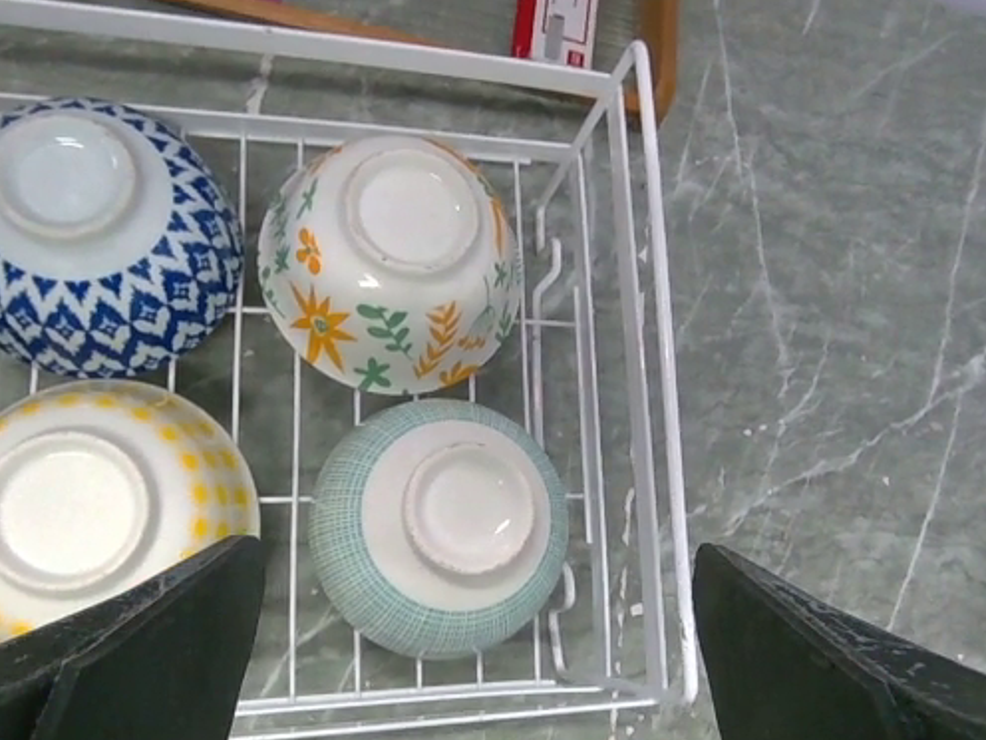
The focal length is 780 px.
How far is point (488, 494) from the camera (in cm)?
29.1
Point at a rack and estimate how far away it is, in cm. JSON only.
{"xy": [607, 649], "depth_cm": 39.0}
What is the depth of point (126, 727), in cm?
9.3
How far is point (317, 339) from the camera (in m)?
0.328
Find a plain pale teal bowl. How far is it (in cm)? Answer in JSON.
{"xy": [412, 629], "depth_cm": 29.3}
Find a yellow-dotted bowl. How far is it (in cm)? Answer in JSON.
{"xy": [98, 484], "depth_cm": 26.3}
